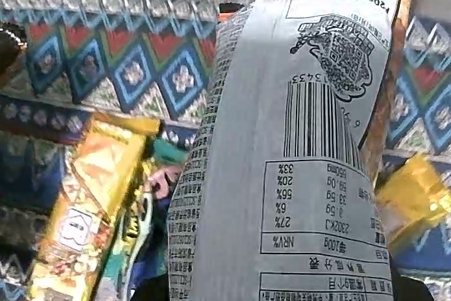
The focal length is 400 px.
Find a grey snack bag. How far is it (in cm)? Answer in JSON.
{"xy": [293, 213], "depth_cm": 8.6}
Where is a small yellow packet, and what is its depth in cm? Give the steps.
Position in the image: (420, 197)
Opposite edges: (387, 171), (428, 230)
Span in pixels = √((428 − 387)² + (230 − 171)²) = 72 px
Physical span ≈ 4.3 cm
Depth = focal length × physical span ÷ span in pixels = 400 × 4.3 ÷ 72 = 23.9 cm
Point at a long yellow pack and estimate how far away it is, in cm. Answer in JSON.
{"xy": [85, 220], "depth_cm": 21.1}
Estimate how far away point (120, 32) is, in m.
0.259
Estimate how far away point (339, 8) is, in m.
0.123
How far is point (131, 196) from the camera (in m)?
0.226
